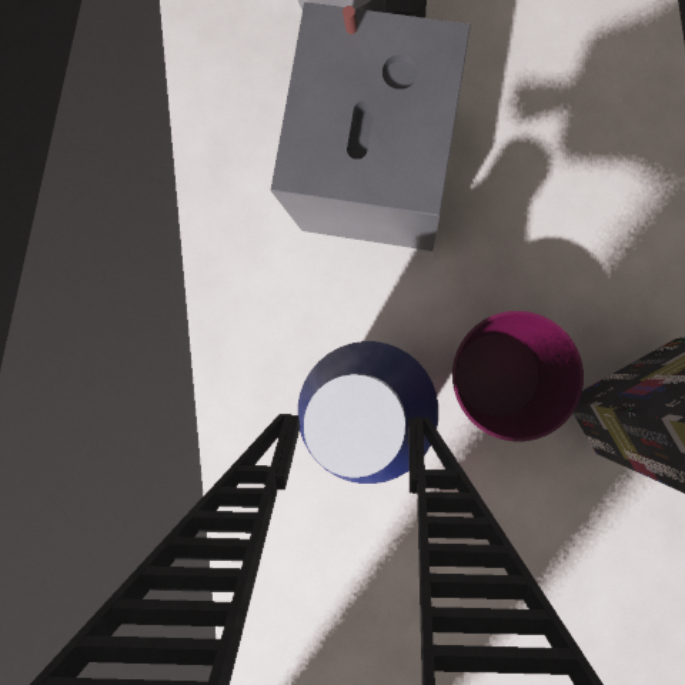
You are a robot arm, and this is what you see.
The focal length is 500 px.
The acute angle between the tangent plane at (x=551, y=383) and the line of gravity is 6 degrees.
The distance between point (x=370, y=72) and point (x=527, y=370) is 18.3 centimeters.
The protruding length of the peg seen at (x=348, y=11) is 1.2 centimeters.
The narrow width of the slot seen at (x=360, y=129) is 1.0 centimeters.
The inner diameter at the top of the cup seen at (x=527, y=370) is 6.0 centimeters.
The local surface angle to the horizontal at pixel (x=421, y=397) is 65 degrees.
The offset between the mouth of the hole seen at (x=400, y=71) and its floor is 0.5 centimeters.
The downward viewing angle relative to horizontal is 82 degrees.
